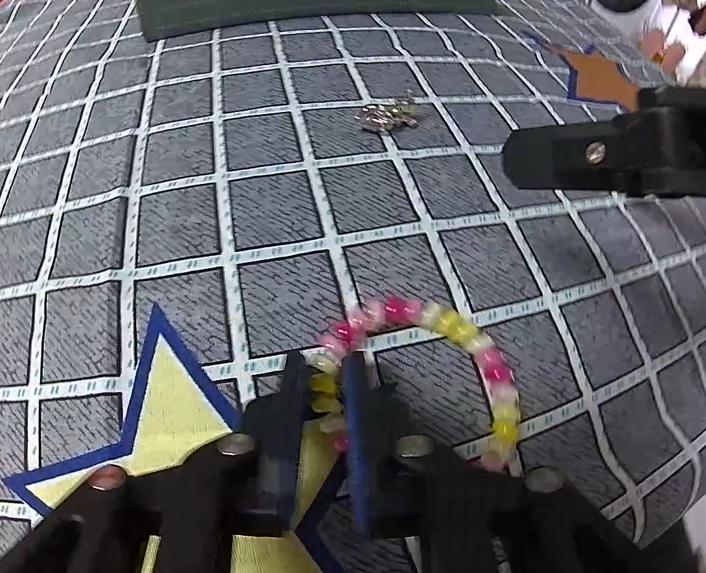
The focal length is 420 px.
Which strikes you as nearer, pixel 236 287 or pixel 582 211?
pixel 236 287

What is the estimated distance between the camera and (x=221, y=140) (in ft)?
0.575

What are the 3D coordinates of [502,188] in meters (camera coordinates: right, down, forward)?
(0.068, -0.043, 0.178)

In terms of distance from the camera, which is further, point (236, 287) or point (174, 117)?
point (174, 117)

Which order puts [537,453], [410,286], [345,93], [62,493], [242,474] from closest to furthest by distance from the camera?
[242,474] < [62,493] < [537,453] < [410,286] < [345,93]

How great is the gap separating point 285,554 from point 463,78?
0.250m

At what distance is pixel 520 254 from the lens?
16.0 centimetres

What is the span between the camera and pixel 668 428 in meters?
0.127

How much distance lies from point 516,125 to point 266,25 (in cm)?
17.5

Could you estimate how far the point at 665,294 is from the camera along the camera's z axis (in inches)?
6.25

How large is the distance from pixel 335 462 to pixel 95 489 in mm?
69

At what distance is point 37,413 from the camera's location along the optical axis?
0.106 m

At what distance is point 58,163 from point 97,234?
0.059 metres

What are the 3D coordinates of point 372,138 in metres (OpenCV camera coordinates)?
(0.010, -0.068, 0.185)

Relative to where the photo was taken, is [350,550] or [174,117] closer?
[350,550]

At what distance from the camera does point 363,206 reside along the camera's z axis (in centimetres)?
16.3

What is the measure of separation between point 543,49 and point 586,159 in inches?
9.98

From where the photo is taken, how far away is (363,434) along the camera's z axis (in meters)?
0.088

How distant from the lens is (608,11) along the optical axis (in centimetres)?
140.8

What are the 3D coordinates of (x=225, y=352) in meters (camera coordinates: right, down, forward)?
(-0.040, 0.021, 0.127)

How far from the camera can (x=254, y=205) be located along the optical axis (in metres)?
0.158

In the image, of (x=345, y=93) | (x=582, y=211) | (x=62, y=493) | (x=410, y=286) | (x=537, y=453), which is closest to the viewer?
(x=62, y=493)

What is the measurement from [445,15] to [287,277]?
10.60 inches
